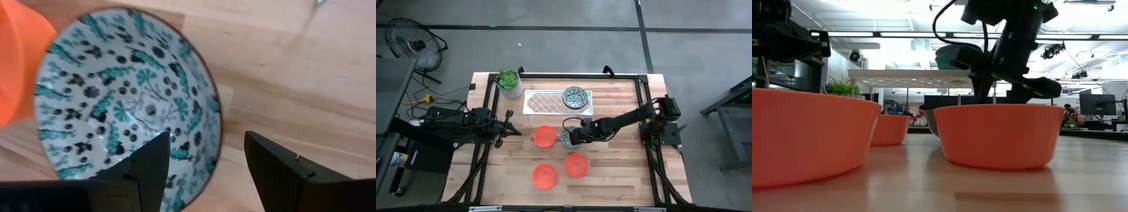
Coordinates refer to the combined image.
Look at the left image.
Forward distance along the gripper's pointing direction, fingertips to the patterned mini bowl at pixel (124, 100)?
around 1.9 inches

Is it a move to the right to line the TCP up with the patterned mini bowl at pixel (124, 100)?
no

